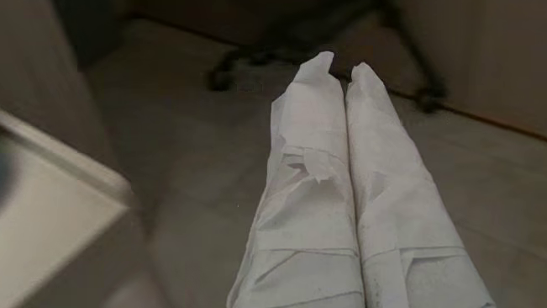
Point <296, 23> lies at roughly 164.3 cm from the camera.
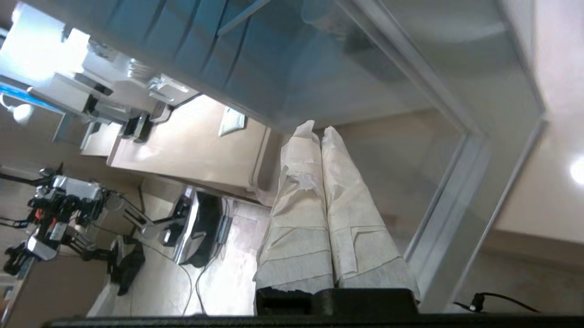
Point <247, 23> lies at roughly 46.0 cm from the camera.
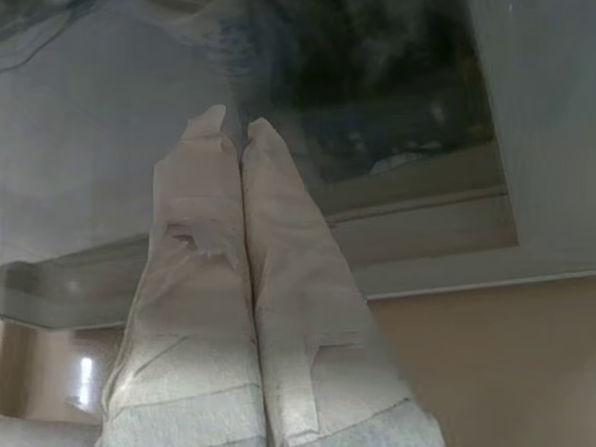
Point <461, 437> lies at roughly 36.2 cm from the camera.
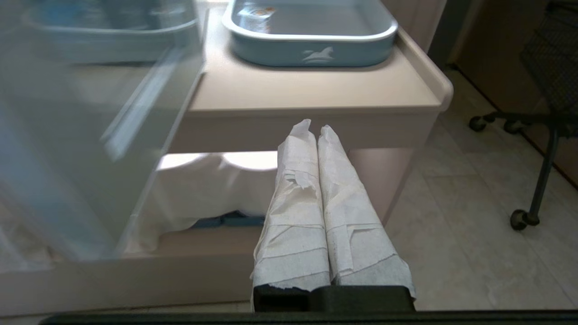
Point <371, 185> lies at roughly 81.8 cm from the camera.
